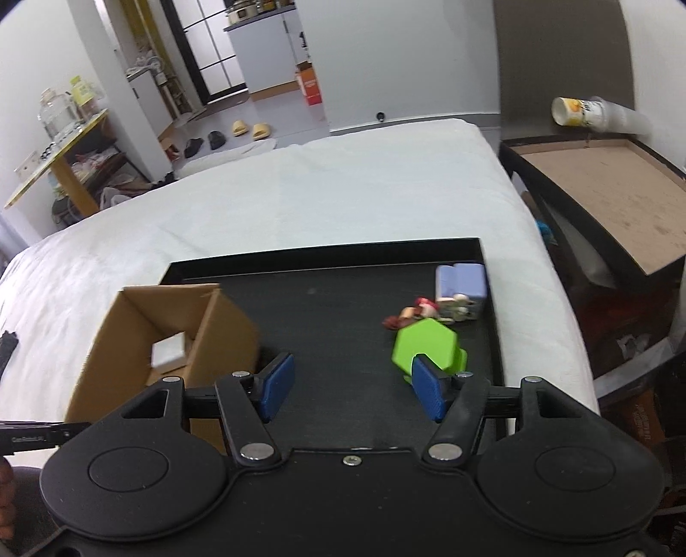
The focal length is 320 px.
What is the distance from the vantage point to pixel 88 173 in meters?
1.158

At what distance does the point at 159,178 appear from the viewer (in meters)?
1.643

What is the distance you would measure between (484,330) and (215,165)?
1.781m

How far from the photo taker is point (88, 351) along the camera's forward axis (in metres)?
0.376

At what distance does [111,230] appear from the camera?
61.5 cm

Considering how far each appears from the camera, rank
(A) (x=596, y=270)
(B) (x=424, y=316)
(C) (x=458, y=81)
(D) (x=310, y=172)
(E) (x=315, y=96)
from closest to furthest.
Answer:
(B) (x=424, y=316) < (A) (x=596, y=270) < (D) (x=310, y=172) < (C) (x=458, y=81) < (E) (x=315, y=96)

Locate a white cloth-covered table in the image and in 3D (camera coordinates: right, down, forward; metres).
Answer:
(300, 202), at (-0.079, -0.128, 0.482)

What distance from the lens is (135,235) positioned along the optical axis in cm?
56.0

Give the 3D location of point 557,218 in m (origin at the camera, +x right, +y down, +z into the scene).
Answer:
(0.293, -0.094, 0.381)

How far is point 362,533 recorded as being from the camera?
0.038 metres

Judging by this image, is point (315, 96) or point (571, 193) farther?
point (315, 96)

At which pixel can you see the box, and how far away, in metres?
(215, 339), 0.242 metres

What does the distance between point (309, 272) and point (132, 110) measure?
6.107 feet

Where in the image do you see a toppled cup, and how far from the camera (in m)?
(579, 112), 0.453 m

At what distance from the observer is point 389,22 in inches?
41.11

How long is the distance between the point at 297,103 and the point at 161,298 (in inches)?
87.29

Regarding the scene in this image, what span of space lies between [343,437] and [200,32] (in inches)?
135.75

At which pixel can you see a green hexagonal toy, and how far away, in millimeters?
(427, 345), 238 millimeters

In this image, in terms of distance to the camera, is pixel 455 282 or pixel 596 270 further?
pixel 596 270

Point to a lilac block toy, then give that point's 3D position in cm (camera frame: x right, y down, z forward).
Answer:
(461,283), at (9.9, -0.1, 27.8)

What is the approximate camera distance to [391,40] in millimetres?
1116

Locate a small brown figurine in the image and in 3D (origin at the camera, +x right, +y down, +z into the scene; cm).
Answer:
(414, 315), at (5.5, 2.8, 27.7)

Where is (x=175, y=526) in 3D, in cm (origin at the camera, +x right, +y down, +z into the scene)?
(-2.7, 3.8, 3.3)
